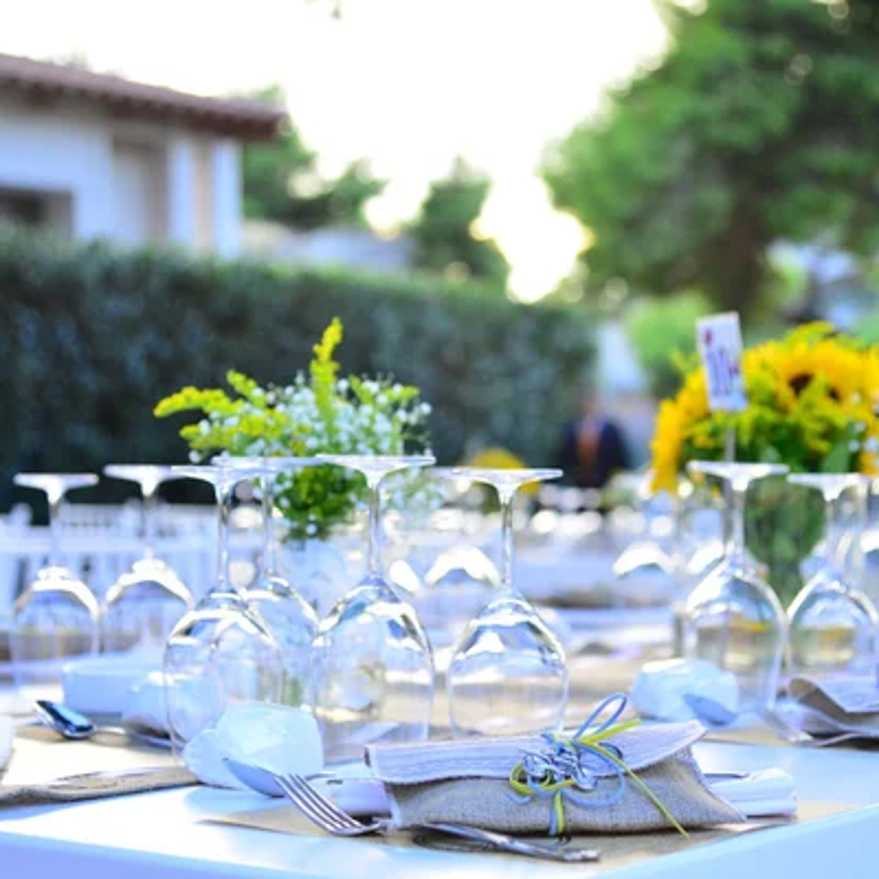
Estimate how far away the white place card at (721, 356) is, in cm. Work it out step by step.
Edges: (716, 314), (728, 412)
True span across the view ≈ 15.9 cm
Span in pixels = √((728 - 716)² + (412 - 314)²) = 99 px
Focal length ≈ 1790 px
Distance = focal length × true span / span in pixels = 1790 × 15.9 / 99 = 287.5 cm
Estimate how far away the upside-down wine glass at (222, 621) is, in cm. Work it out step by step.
Edges: (183, 465), (183, 748)
True span across the view ≈ 30.9 cm
Span in pixels = 748 - 465 = 283 px
Distance = focal length × true span / span in pixels = 1790 × 30.9 / 283 = 195.4 cm
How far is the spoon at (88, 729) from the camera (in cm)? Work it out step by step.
Edges: (34, 703), (170, 748)
True span across the view ≈ 17.8 cm
Span in pixels = √((170 - 34)² + (748 - 703)²) = 143 px
Distance = focal length × true span / span in pixels = 1790 × 17.8 / 143 = 222.8 cm
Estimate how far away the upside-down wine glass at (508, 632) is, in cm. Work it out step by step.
Edges: (508, 469), (506, 735)
True span across the view ≈ 29.6 cm
Span in pixels = √((508 - 506)² + (735 - 469)²) = 266 px
Distance = focal length × true span / span in pixels = 1790 × 29.6 / 266 = 199.2 cm
